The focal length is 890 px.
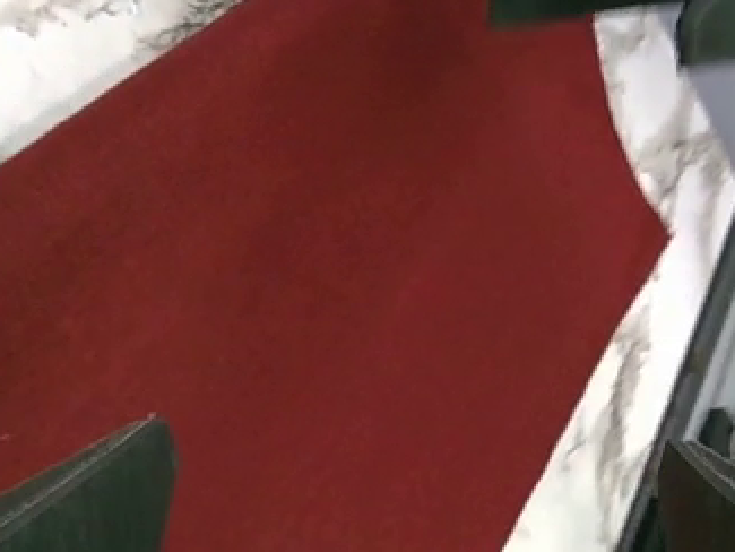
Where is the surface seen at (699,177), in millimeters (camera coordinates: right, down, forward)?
(226, -67, 590)

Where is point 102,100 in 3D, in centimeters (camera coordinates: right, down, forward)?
(-8.1, -5.4, 28.7)

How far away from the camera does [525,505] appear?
397mm

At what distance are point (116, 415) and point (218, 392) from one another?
37 millimetres

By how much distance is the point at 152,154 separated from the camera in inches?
11.63

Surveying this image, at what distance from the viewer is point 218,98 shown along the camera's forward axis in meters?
0.318

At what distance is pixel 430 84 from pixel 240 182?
0.121 meters

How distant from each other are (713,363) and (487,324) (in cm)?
23.8

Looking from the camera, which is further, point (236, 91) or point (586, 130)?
point (586, 130)

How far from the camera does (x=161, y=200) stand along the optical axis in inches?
11.62

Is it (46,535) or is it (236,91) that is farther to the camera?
(236,91)

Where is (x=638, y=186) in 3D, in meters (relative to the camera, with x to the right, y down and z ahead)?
(0.162, -0.053, 0.521)

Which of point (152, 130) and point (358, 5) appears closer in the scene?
point (152, 130)

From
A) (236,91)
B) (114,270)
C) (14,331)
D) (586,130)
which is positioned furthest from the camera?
(586,130)

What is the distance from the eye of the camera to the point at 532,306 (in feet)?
1.401

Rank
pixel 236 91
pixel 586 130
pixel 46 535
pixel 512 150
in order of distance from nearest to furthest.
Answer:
pixel 46 535 → pixel 236 91 → pixel 512 150 → pixel 586 130

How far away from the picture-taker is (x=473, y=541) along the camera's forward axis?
0.370 metres

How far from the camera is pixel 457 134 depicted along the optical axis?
1.343ft

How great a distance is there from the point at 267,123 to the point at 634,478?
11.20 inches

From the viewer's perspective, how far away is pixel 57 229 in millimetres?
269

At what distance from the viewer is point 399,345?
0.359m

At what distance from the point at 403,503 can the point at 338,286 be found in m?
0.089

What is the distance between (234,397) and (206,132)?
9.0cm
